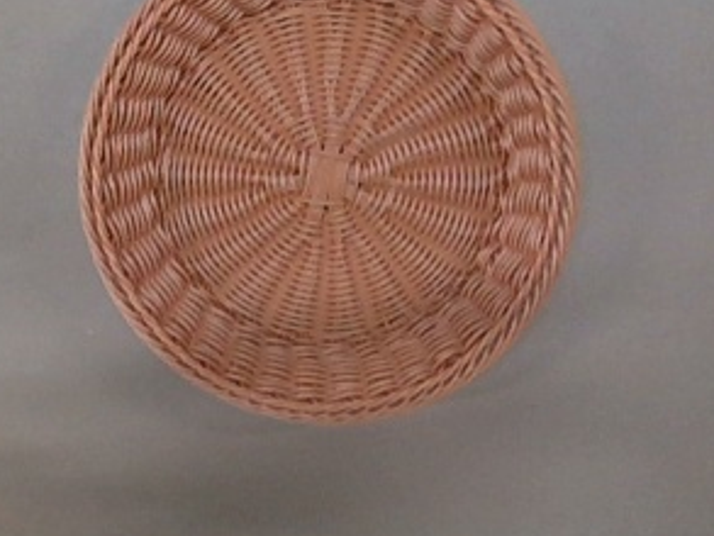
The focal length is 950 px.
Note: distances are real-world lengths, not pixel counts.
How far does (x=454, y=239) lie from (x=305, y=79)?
13.7 centimetres

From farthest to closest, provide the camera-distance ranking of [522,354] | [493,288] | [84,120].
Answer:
[522,354] → [493,288] → [84,120]

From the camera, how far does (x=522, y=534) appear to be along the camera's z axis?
25.84 inches

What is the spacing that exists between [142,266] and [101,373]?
9.9 centimetres

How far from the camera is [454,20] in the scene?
565mm

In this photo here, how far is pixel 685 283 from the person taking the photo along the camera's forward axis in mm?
625

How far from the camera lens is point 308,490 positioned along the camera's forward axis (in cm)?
65.1

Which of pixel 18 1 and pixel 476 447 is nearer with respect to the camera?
pixel 18 1

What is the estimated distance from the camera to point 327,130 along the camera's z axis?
1.944 ft

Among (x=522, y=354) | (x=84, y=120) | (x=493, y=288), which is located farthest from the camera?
(x=522, y=354)

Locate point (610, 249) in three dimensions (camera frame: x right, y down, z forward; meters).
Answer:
(0.164, -0.011, 0.621)

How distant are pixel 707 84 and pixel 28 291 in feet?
1.508

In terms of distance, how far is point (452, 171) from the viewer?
0.598 metres

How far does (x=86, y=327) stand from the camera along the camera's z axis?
24.84 inches

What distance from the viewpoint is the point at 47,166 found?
0.612 m

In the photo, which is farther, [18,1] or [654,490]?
[654,490]

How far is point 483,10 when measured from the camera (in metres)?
0.543

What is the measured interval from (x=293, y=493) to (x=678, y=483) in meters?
0.265

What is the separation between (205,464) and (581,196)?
31.0cm

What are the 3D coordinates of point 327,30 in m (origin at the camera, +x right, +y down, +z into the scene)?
(-0.018, -0.144, 0.582)

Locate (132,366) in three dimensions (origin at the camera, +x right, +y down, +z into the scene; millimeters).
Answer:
(-153, 67, 636)

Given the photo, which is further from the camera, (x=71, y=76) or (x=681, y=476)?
(x=681, y=476)

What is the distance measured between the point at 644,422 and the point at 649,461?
0.029 m
